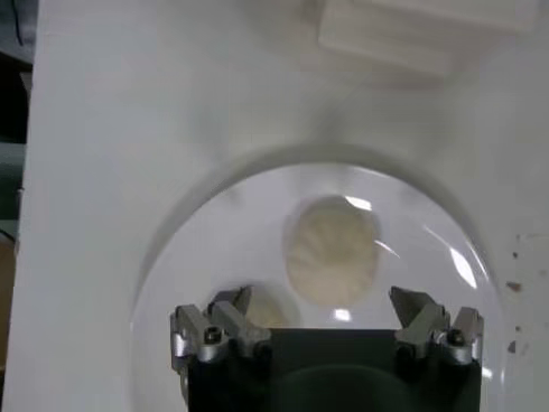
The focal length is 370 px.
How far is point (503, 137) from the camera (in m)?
0.347
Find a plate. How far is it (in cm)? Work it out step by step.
Pixel: (222, 253)
Endpoints: (142, 288), (495, 286)
Size in pixels = √((495 − 142)² + (288 − 286)²) = 353 px
Actual size ≈ 30.4 cm
Distance = focal length × actual size ÷ size in pixels = 370 × 30.4 ÷ 353 = 31.9 cm
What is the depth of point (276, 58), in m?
0.333
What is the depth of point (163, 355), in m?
0.300
